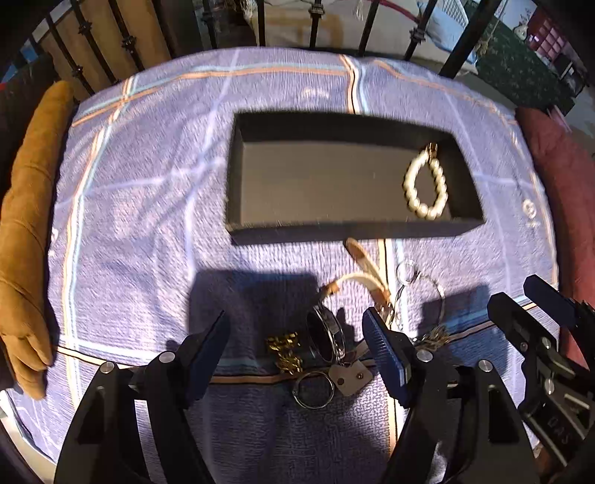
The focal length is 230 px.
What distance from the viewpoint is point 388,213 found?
0.580ft

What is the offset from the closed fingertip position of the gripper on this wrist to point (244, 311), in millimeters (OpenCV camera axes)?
(-36, 7, 19)

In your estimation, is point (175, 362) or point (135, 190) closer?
point (175, 362)

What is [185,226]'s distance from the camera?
0.156 m

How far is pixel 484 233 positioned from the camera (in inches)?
7.10

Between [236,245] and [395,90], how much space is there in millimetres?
263

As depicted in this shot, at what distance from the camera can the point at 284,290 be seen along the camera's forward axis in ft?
0.513

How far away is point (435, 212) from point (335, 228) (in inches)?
4.25

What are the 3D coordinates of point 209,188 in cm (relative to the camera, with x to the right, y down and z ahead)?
(-6.9, -4.9, 16.4)

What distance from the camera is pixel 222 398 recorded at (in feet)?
0.427

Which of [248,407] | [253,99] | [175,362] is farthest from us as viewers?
[253,99]

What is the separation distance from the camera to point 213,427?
0.122 metres

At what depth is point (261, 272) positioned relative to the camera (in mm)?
158

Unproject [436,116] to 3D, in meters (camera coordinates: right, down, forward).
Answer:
(0.175, -0.169, 0.211)

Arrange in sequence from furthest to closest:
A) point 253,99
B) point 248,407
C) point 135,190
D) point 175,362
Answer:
point 253,99 > point 135,190 > point 248,407 > point 175,362

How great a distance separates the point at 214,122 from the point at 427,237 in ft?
0.723

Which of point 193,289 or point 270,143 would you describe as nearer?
point 193,289

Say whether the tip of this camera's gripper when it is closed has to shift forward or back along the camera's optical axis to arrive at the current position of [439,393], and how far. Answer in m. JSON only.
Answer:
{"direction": "back", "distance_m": 0.079}

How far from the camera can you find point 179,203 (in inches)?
6.33

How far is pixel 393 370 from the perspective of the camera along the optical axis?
72 millimetres

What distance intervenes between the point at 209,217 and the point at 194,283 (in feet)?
0.162

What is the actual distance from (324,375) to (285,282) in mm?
72

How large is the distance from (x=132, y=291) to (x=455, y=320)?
0.271 m

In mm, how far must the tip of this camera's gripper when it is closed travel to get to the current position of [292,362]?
42

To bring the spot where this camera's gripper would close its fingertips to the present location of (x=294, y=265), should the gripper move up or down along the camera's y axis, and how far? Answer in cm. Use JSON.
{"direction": "up", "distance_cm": 2.4}

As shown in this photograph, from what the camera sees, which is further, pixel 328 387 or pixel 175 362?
pixel 328 387

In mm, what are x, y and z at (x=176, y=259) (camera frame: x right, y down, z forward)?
(-89, 7, 151)
